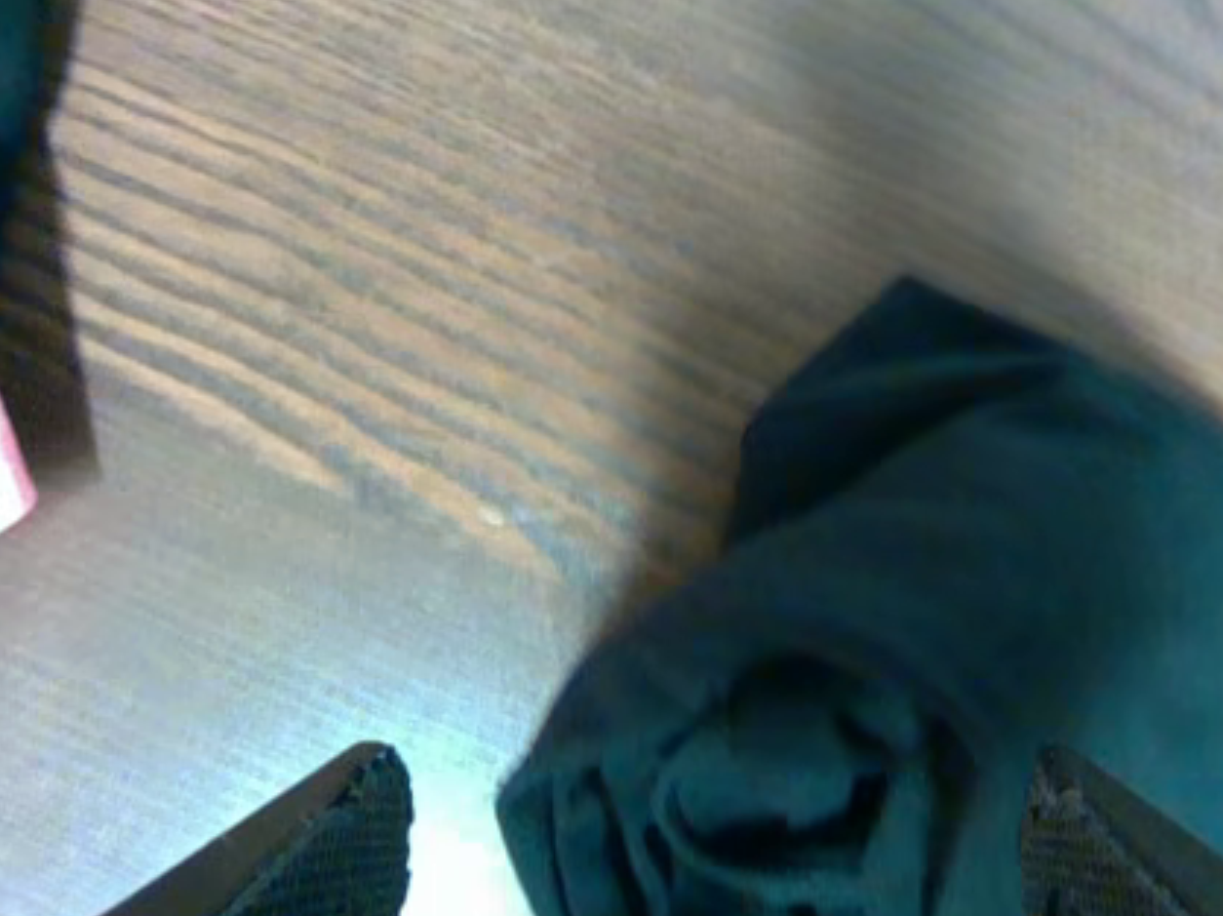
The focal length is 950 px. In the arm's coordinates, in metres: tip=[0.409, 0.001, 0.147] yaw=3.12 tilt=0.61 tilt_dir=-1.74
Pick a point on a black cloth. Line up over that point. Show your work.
Black cloth: at (1028, 572)
Where the gripper would land: (635, 675)
Gap right in the image ≈ 0.096 m
Gap up in the image ≈ 0.027 m
Image right, in the arm's axes = (cos(yaw), sin(yaw)) = (cos(3.12), sin(3.12)) = (-1.000, 0.022)
Image up, in the arm's axes = (-sin(yaw), cos(yaw)) = (-0.022, -1.000)
Move = gap right × image right + gap up × image up = 0.096 × (-1.000, 0.022) + 0.027 × (-0.022, -1.000) = (-0.097, -0.025) m
Goal = tip + move = (0.409, 0.001) + (-0.097, -0.025) = (0.312, -0.024) m
Distance to move = √((-0.097)² + (-0.025)²) = 0.100 m
Lined up already (within 0.02 m)? 0.100 ≥ 0.02, so no
